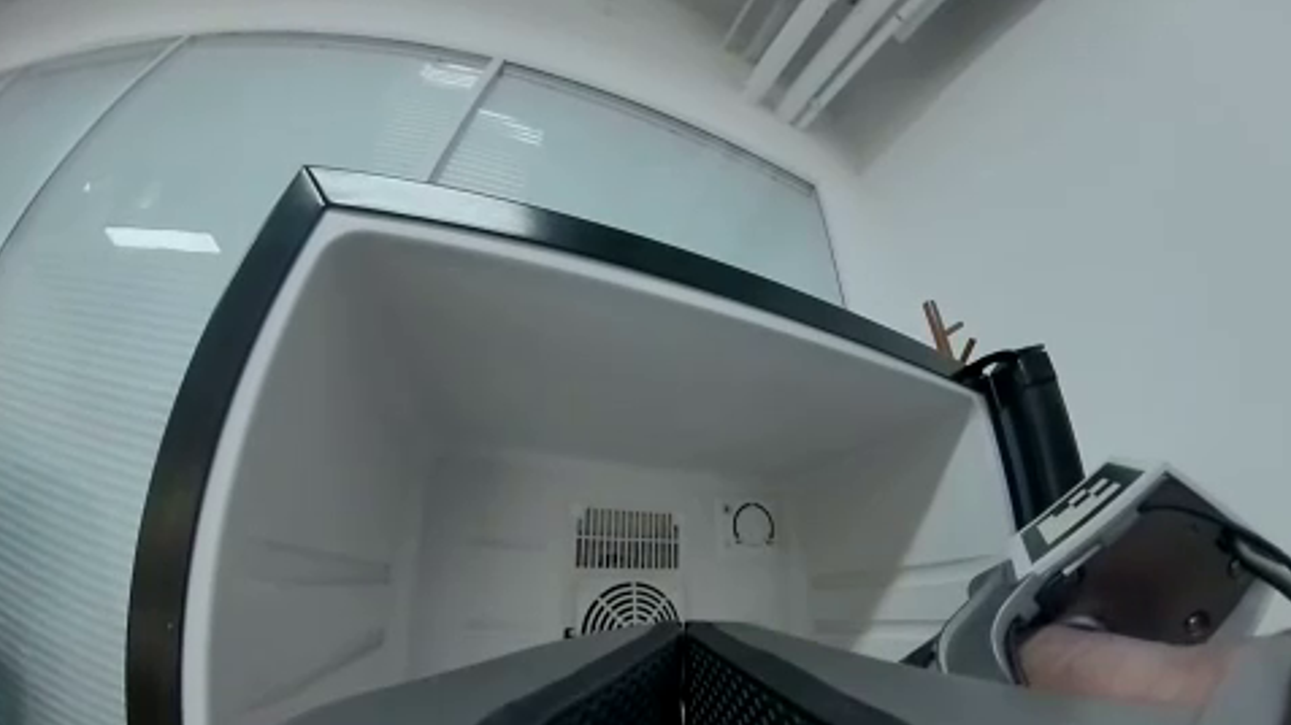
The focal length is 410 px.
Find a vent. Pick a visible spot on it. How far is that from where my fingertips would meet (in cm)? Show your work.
Where the fingertips would meet: at (707, 609), depth ≈ 11.0 cm
Vent: at (613, 536), depth ≈ 31.1 cm
Ahead = object depth - fingertip depth = 31.1 - 11.0 = 20.1 cm
Right of the fingertips ≈ -6.0 cm
Down from the fingertips ≈ 3.7 cm
Straight-line distance = √(ahead² + right² + down²) = √(20.1² + (-6.0)² + 3.7²) = 21.3 cm
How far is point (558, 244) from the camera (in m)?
0.142
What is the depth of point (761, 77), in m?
1.167
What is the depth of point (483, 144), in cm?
73.3
